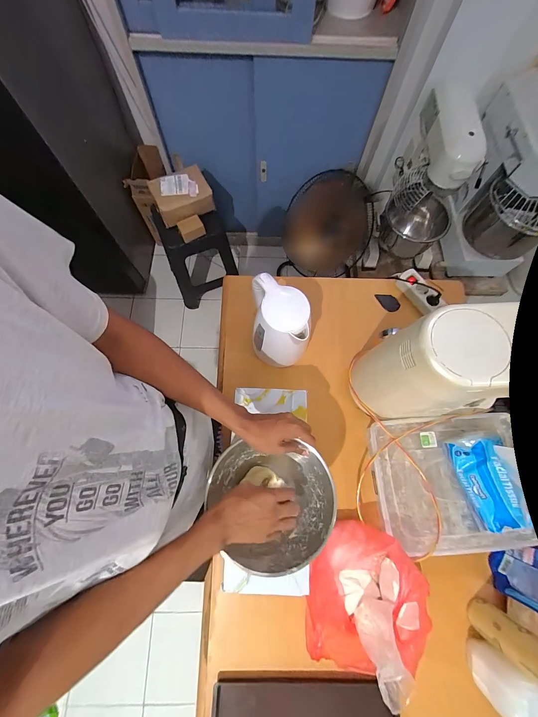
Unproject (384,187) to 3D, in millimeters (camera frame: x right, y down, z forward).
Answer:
(657, -968, 1592)

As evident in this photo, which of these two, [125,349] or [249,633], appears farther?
[249,633]

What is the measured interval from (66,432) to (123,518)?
0.13 metres

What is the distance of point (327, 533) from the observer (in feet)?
1.53

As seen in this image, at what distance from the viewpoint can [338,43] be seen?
0.80 meters

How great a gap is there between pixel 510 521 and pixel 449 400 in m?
0.30

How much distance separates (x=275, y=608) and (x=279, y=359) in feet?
1.95

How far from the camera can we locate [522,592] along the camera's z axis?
22.80 inches

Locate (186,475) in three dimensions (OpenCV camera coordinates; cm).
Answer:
(-13.0, 18.3, 44.0)

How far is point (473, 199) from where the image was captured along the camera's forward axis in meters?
1.36

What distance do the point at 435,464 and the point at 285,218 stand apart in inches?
56.92

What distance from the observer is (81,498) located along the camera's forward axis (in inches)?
10.15

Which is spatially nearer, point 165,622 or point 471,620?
point 471,620

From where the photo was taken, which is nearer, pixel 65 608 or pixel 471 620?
pixel 65 608

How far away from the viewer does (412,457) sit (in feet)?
2.16

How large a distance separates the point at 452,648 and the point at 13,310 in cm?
99.5

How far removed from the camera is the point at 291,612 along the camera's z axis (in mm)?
665

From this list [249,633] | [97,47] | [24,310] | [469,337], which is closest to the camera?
[24,310]

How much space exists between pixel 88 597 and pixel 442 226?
180.4 centimetres

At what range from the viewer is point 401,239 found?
4.600 feet

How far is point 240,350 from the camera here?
786 millimetres

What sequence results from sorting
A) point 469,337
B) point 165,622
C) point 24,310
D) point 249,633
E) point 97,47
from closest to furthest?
point 24,310 → point 469,337 → point 249,633 → point 97,47 → point 165,622

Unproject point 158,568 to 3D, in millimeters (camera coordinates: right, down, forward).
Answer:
(-143, 271, 362)
